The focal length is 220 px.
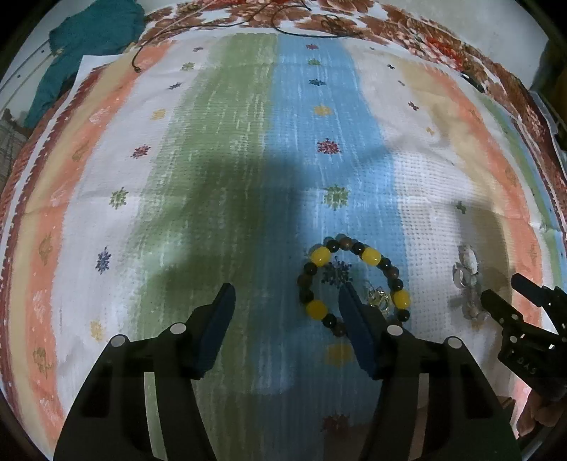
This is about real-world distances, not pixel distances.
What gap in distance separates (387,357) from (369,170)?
15.3cm

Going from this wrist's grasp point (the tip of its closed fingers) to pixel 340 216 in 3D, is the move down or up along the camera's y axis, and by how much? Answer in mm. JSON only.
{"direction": "up", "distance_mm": 48}

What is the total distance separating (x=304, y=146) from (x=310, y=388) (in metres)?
0.19

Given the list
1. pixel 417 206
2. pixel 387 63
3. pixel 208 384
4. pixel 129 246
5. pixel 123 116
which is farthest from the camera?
pixel 387 63

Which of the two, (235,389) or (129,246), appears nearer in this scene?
(235,389)

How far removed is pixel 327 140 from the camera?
0.614 feet

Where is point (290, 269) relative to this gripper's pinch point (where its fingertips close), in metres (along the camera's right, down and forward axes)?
(0.002, -0.011, 0.015)

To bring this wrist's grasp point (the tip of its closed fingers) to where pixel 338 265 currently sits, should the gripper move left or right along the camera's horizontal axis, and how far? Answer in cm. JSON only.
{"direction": "right", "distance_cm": 3.6}

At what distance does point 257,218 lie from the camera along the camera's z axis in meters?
0.16

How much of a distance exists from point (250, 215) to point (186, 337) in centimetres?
10.3

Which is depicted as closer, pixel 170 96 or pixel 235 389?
pixel 235 389

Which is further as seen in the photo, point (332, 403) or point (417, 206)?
point (417, 206)

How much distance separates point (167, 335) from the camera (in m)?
0.07

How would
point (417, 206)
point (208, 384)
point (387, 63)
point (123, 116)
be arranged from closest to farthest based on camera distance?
point (208, 384) < point (417, 206) < point (123, 116) < point (387, 63)

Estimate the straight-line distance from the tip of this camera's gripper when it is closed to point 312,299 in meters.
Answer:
0.02

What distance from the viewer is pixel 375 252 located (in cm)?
14.7

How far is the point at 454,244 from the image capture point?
0.16 meters

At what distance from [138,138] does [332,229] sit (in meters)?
0.22

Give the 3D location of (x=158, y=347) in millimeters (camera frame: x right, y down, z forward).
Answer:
(-46, 40, 60)

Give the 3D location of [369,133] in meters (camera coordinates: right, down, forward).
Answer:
(0.084, -0.103, 0.194)

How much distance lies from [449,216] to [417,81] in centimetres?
27.8

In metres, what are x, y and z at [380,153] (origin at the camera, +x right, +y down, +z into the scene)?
(0.088, -0.076, 0.182)

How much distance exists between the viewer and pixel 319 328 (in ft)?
0.44

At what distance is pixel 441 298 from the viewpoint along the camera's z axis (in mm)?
141

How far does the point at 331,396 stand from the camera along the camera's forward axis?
0.381ft

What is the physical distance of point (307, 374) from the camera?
121 mm

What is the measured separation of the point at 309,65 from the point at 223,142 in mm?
189
